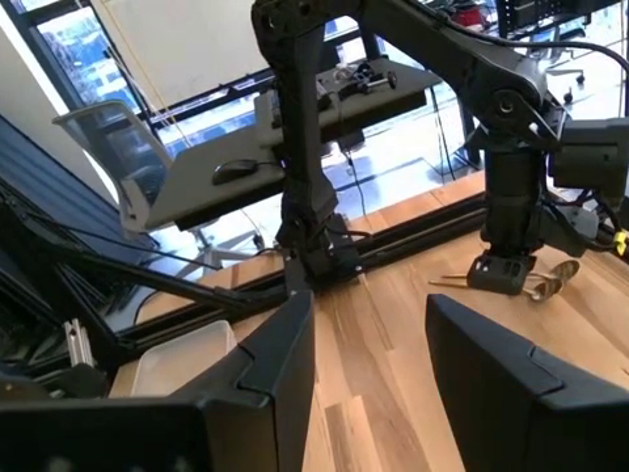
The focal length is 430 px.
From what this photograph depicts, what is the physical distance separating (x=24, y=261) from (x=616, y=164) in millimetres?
706

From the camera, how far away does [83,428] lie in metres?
0.036

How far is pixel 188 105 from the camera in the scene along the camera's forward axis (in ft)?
10.072

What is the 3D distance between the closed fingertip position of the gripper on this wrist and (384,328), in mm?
467

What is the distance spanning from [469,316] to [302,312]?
0.035 m

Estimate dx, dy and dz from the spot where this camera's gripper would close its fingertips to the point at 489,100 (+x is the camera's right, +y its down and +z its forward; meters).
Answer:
(0.146, -0.145, 0.276)

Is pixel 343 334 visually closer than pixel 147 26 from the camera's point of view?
Yes

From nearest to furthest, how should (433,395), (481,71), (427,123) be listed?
(481,71) → (433,395) → (427,123)

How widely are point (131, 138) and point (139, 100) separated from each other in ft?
3.270

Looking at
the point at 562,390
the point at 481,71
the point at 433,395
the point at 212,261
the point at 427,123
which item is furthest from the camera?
the point at 427,123

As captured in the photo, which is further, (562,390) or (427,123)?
(427,123)

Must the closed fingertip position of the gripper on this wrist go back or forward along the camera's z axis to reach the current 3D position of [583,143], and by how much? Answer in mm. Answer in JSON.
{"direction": "forward", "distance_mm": 262}

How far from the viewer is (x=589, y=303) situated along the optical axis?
18.50 inches

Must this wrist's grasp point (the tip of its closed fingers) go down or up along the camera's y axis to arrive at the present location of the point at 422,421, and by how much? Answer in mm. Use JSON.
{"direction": "down", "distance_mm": 171}

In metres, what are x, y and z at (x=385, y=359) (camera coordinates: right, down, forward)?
(0.088, 0.151, 0.512)

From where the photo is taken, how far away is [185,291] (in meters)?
0.652

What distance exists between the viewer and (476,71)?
0.381 meters

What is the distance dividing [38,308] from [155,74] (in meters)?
1.669

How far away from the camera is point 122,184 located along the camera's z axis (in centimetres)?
227.3

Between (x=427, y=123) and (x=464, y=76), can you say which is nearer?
(x=464, y=76)

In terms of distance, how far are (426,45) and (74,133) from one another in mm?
2144

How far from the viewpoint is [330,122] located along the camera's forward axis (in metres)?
0.990

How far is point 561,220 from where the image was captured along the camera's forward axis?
431 mm

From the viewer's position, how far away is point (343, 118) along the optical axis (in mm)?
985

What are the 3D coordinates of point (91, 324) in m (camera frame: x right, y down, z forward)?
(-0.334, 0.133, 0.655)

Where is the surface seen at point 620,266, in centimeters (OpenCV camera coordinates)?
(37.9, 3.8, 49.8)

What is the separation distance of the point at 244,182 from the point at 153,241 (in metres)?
2.113
